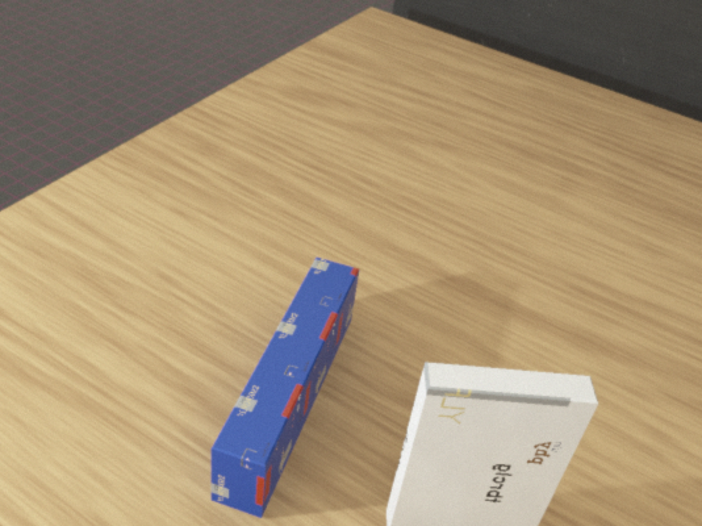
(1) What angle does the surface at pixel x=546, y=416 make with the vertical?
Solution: approx. 0 deg
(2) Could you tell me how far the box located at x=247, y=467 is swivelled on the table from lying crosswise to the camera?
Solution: approx. 73 deg
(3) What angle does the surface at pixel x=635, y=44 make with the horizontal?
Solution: approx. 90 deg
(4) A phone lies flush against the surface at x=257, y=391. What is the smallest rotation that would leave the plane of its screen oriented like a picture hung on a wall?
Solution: approx. 90 deg
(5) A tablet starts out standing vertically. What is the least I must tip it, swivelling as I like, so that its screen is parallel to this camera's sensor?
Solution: approx. 39 deg
